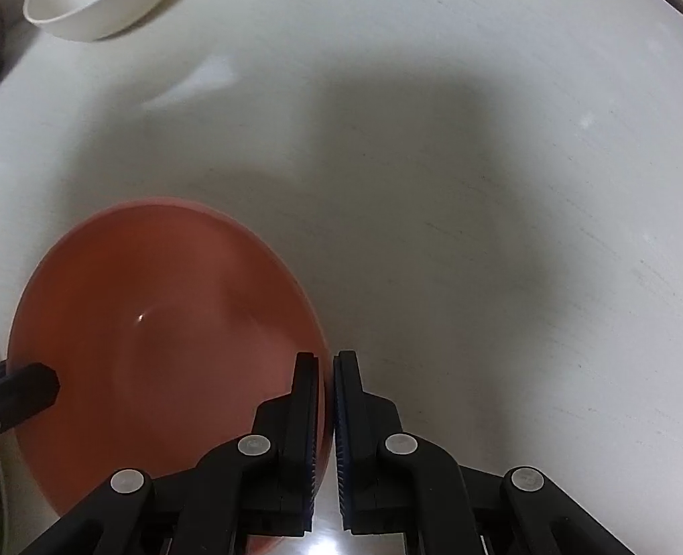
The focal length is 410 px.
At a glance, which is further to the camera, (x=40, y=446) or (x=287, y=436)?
(x=40, y=446)

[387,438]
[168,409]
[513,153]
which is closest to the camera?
[387,438]

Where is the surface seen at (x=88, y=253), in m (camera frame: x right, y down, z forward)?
(-0.096, -0.008, 0.136)

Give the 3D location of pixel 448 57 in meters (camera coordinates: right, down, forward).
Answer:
(0.062, -0.123, 0.205)

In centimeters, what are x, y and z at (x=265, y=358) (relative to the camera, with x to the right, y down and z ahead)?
(-2.8, 3.0, 15.0)

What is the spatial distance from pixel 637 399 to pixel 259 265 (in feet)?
0.62

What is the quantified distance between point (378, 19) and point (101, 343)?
0.23 meters

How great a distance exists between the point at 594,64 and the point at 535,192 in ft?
0.38

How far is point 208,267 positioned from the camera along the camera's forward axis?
146 mm

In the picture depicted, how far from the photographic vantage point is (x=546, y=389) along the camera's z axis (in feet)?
0.55

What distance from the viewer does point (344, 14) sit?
21.6cm

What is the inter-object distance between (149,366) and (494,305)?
0.497ft

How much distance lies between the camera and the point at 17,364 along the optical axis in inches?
4.74

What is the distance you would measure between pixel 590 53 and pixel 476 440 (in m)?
0.24

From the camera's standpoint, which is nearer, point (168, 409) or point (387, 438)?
point (387, 438)

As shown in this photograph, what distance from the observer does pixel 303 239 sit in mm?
187

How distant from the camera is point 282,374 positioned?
0.15 metres

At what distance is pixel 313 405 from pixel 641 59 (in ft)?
0.99

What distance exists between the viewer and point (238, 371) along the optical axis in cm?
15.2

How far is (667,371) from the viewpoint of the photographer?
0.16 m

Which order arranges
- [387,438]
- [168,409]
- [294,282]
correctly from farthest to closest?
[168,409] → [294,282] → [387,438]

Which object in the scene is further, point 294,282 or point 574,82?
point 574,82

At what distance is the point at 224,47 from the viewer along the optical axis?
0.21 meters
